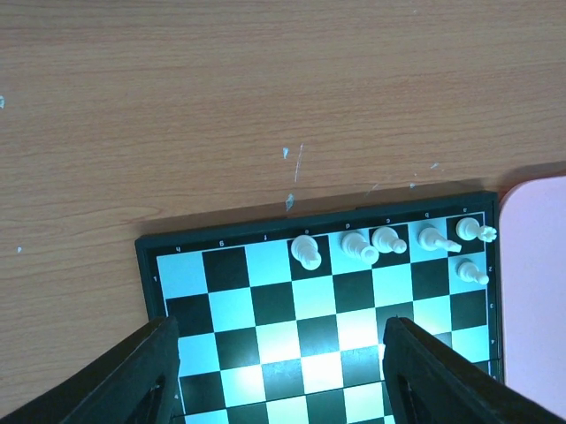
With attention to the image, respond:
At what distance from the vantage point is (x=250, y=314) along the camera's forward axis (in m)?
0.262

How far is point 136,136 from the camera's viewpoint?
255 mm

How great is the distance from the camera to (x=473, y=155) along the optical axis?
282 millimetres

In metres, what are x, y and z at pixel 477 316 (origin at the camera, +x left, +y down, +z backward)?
(-0.163, 0.085, -0.283)

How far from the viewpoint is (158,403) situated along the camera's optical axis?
0.081 metres

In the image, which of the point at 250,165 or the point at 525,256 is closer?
the point at 250,165

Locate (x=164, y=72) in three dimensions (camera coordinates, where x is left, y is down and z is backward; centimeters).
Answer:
(8.5, -10.3, -25.1)

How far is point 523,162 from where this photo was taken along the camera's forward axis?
28.7 centimetres

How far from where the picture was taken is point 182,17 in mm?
248

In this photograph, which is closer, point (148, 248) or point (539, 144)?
point (148, 248)

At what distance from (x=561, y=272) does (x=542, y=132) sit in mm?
123

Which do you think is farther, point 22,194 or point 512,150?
point 512,150

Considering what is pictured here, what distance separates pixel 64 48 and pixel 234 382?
0.276 m

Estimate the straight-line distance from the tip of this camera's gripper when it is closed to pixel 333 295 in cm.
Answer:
17.9

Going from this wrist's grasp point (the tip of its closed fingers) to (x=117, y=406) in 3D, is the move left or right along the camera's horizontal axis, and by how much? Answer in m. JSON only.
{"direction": "left", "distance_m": 0.030}

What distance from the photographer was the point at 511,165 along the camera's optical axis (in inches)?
11.28

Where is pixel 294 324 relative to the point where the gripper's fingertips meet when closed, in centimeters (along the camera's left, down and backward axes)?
(-1.1, 5.1, -17.2)

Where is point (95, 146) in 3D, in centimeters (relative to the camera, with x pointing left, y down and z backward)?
(13.6, -5.0, -25.3)

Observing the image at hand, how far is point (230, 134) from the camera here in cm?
26.2

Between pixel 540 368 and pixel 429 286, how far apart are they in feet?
0.484

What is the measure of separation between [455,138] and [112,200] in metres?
0.274

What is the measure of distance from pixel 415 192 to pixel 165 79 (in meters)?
0.212

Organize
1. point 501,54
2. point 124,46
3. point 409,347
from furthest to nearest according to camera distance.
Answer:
point 501,54, point 124,46, point 409,347

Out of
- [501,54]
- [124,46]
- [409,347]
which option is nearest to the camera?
[409,347]

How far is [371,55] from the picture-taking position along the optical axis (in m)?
0.265

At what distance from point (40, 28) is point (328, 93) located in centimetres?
21.0

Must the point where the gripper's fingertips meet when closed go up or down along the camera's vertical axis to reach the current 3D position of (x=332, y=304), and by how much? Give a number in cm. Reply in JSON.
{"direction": "down", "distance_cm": 3.6}
